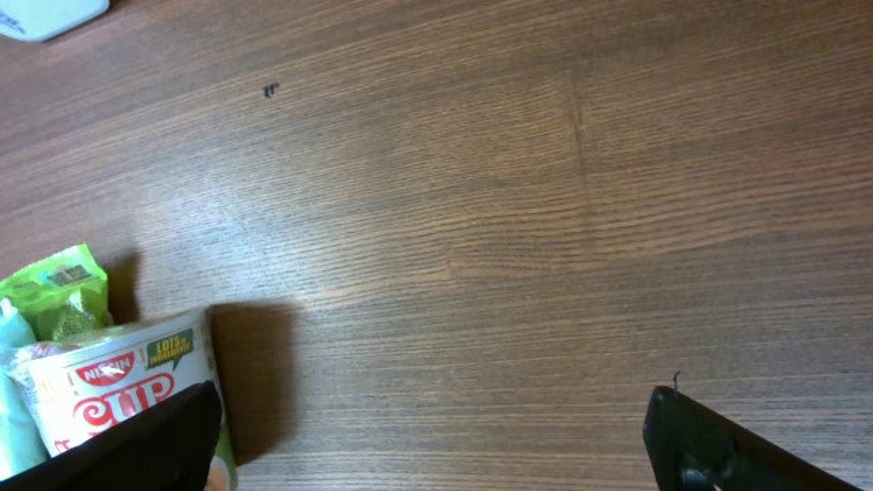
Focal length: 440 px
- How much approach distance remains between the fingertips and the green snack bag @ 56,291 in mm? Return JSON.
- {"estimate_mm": 173}
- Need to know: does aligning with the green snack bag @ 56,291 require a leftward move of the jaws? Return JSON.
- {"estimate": true}
